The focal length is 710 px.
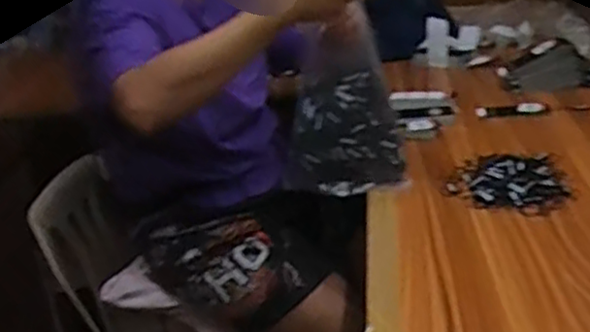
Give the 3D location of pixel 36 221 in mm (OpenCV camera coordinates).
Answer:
(-470, 101, 1282)

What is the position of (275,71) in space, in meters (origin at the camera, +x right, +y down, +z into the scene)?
(-0.042, -0.200, 1.496)

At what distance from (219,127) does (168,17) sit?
0.636 feet

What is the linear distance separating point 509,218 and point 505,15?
1032 millimetres

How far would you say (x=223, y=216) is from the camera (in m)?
1.214

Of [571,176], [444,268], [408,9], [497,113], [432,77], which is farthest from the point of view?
[408,9]

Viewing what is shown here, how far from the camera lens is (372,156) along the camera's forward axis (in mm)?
1006

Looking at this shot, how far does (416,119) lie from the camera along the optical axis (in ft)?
3.981

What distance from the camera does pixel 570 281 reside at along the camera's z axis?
2.534 ft

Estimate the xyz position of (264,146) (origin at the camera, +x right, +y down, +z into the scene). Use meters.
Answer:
(-0.053, -0.034, 1.223)

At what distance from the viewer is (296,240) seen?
1.218 metres

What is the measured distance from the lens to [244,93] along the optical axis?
1.151 m

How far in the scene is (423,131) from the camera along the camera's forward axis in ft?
3.909

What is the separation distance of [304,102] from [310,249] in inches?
12.19

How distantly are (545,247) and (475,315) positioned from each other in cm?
17.5

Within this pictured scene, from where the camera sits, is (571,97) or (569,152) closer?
(569,152)

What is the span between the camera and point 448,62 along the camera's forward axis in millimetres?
1540

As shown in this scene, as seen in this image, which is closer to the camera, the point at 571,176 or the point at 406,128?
the point at 571,176

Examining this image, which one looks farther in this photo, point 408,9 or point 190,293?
point 408,9

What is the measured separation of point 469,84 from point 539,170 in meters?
0.467

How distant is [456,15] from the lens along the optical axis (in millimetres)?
1796

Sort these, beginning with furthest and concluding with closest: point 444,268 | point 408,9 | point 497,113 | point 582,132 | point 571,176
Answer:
point 408,9 → point 497,113 → point 582,132 → point 571,176 → point 444,268

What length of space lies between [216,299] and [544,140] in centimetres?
59.3
